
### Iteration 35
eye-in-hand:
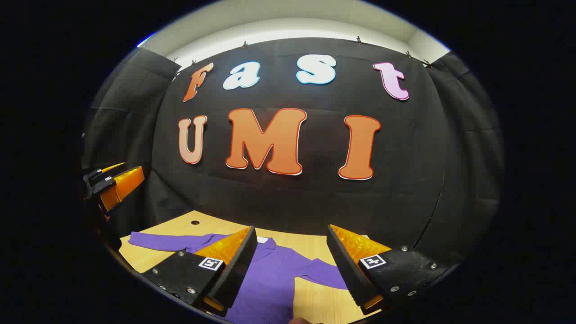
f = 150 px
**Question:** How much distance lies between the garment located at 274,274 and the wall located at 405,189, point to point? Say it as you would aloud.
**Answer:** seventy-two centimetres

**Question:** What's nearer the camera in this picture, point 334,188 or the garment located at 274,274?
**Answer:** the garment located at 274,274

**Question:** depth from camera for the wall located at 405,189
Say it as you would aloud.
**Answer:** fifty-four centimetres


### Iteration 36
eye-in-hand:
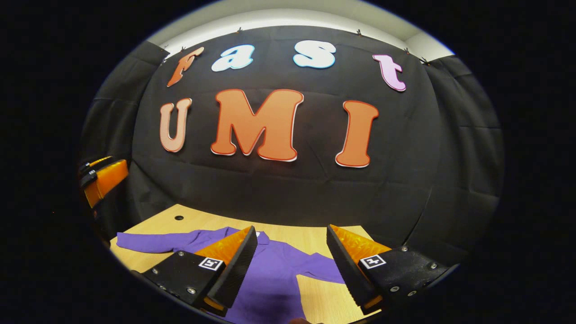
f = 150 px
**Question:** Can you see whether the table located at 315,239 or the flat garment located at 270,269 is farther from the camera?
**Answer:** the table

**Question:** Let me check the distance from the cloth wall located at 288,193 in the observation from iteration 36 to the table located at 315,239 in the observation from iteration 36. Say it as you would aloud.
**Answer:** twenty-seven centimetres


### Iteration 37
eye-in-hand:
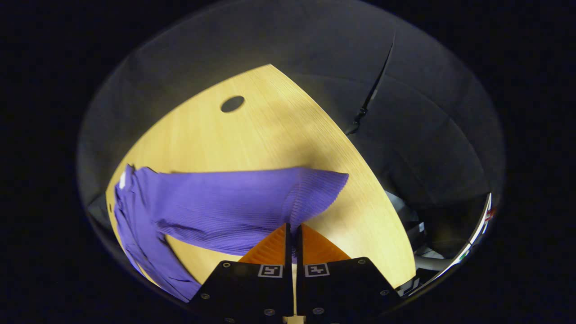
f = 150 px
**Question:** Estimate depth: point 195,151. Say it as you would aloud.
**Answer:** twenty-two centimetres

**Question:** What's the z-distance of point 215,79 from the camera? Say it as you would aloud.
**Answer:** twenty-nine centimetres

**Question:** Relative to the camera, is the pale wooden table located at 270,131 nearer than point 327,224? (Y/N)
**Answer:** N

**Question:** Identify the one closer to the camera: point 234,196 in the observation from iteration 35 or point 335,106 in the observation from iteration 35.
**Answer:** point 335,106 in the observation from iteration 35


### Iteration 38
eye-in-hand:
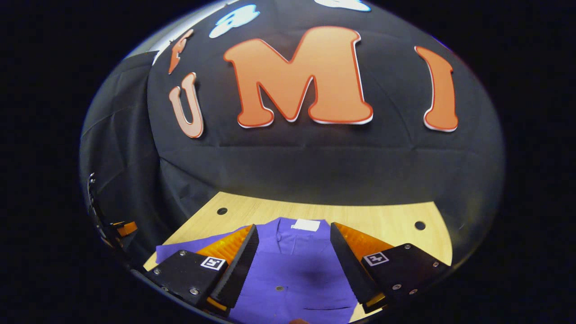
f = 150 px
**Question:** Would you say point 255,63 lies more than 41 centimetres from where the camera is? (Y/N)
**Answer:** N

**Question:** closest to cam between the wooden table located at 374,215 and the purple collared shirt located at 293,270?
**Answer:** the purple collared shirt


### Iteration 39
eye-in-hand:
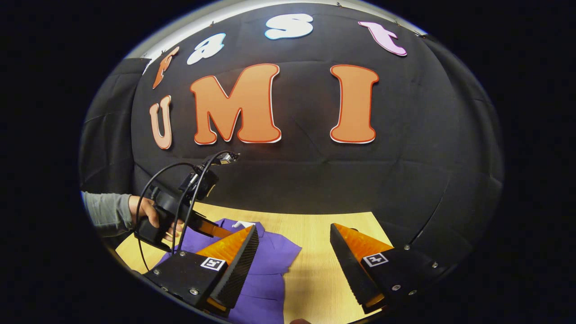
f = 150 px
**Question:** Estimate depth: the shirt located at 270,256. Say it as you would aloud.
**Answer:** thirty-seven centimetres

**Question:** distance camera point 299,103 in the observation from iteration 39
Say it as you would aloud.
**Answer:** forty centimetres

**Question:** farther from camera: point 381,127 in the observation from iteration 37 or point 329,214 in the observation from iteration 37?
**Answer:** point 381,127 in the observation from iteration 37

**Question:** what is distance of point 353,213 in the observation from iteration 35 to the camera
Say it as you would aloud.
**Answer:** sixty-three centimetres

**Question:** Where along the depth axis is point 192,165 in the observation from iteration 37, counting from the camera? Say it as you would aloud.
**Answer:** twenty-one centimetres

